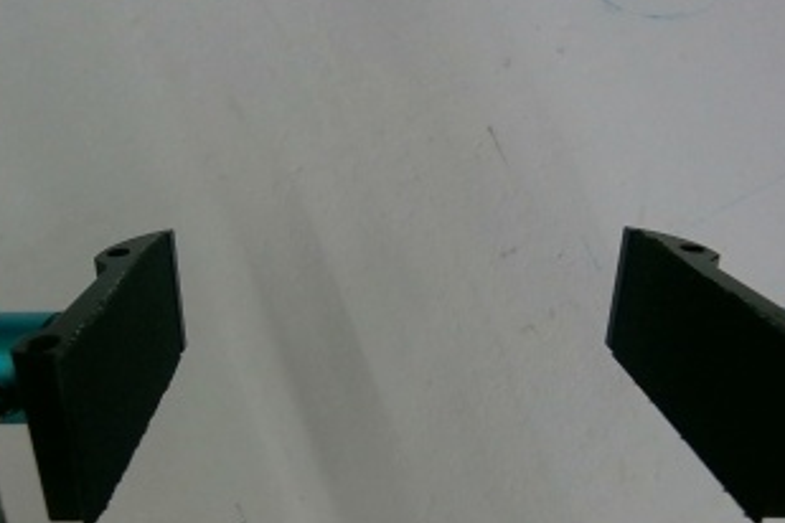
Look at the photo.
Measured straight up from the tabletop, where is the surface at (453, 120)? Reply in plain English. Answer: Measured up from the tabletop, the surface at (453, 120) is at 0.0cm.
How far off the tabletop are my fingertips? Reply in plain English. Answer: The tool tip's height over the tabletop is 8.0cm.
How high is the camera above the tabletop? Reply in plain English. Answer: The lens's height over the tabletop is 19.1cm.
